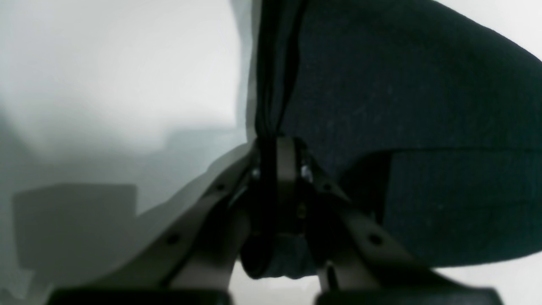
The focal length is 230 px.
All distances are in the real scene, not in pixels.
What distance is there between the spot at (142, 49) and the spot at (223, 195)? approximately 8.9 cm
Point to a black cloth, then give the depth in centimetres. (402, 105), 14.2 cm
